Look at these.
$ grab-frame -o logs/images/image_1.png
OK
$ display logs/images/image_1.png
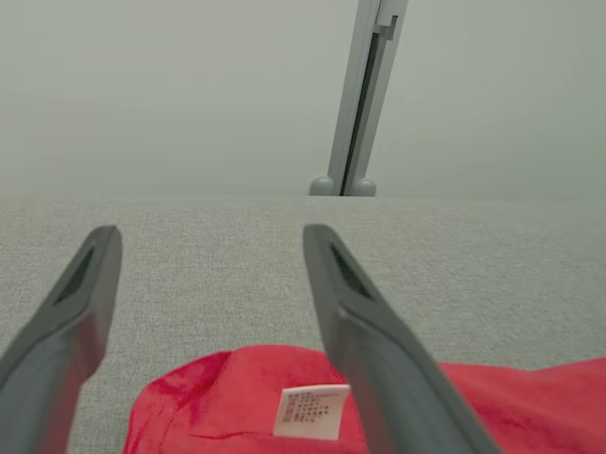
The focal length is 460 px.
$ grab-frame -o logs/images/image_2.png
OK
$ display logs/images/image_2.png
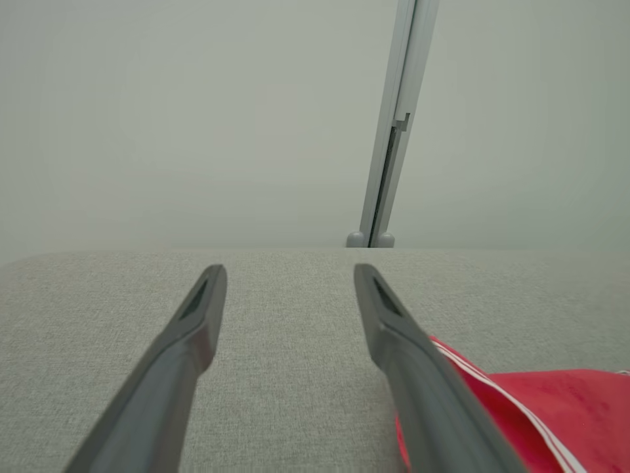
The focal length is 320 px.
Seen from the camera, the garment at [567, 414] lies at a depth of 186 millimetres.
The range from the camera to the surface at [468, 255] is 445 millimetres.
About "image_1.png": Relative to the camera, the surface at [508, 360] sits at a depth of 294 millimetres.
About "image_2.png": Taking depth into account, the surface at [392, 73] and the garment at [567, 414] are 622 millimetres apart.
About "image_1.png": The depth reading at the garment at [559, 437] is 216 millimetres.
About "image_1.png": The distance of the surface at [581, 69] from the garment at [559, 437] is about 758 millimetres.
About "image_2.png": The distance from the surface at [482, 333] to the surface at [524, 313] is 67 millimetres.
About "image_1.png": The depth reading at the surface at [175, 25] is 642 millimetres.
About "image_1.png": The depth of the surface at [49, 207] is 386 millimetres.
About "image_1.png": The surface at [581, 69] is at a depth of 797 millimetres.
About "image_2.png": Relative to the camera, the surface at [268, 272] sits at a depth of 356 millimetres.
